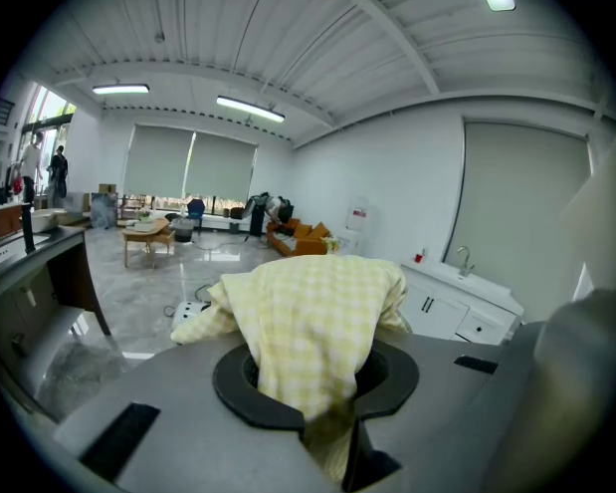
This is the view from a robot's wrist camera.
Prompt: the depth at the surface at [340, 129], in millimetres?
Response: 2460 millimetres.

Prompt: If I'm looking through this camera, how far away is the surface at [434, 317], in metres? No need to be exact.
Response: 0.89 metres.

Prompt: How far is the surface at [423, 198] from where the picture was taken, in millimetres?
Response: 1375 millimetres.

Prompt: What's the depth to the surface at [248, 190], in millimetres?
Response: 3772 millimetres.

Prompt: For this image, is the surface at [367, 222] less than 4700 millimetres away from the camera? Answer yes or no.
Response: Yes.

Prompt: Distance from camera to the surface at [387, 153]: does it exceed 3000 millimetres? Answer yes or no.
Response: No.

